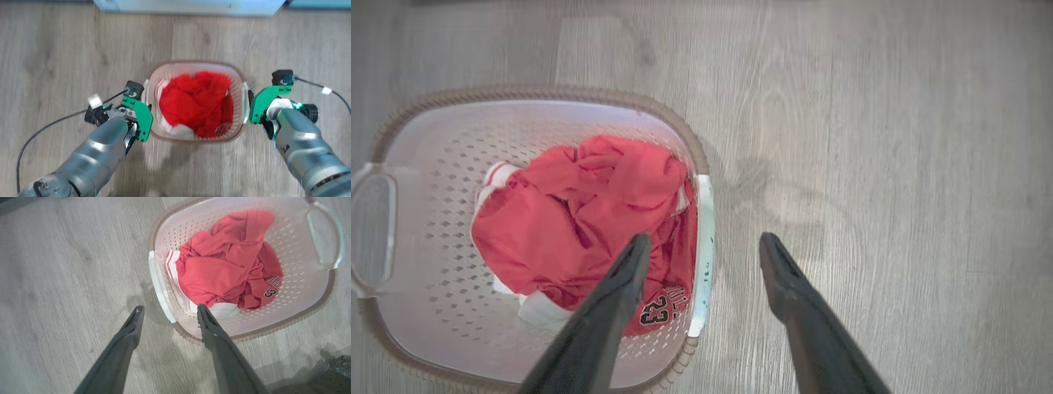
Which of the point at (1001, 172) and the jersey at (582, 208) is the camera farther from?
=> The point at (1001, 172)
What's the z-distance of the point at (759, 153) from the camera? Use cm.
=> 37.4 cm
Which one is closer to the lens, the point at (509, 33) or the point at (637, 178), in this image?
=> The point at (637, 178)
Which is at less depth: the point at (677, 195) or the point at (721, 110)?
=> The point at (677, 195)
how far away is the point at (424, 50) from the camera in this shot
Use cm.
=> 43.3 cm
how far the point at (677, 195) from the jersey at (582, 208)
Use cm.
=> 10.4 cm
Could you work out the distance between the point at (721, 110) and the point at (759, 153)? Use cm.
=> 7.9 cm
